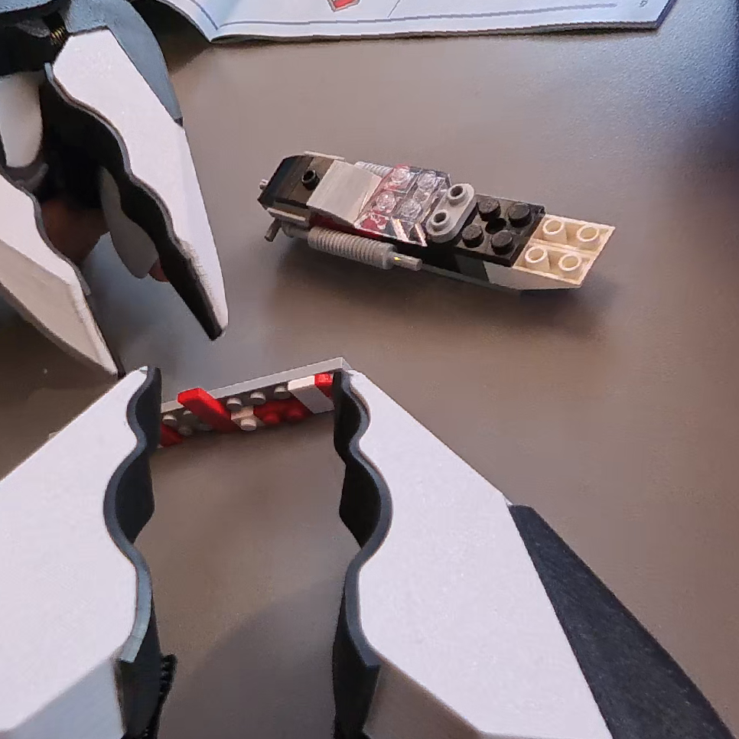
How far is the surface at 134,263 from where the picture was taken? The depth is 0.209 meters.
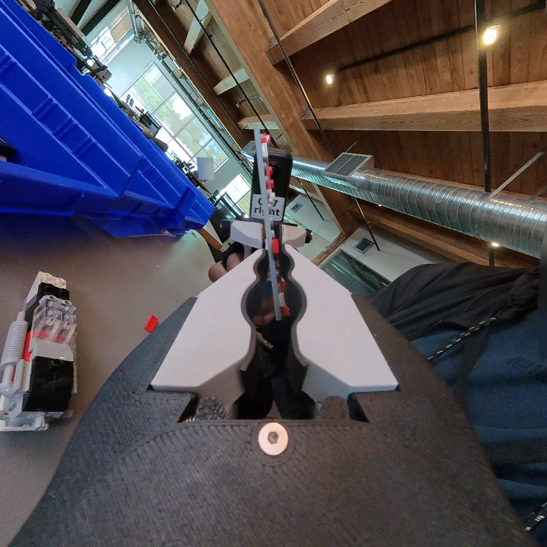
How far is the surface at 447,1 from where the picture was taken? The depth is 2.097 meters.
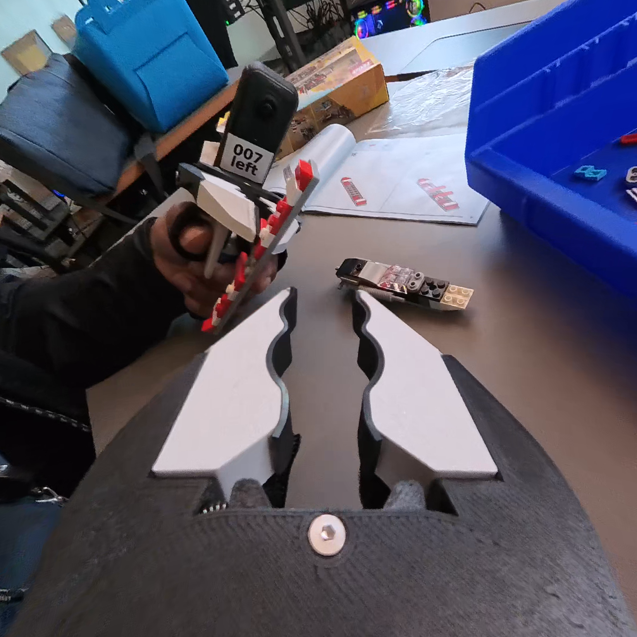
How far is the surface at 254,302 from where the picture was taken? The depth is 0.314 meters.
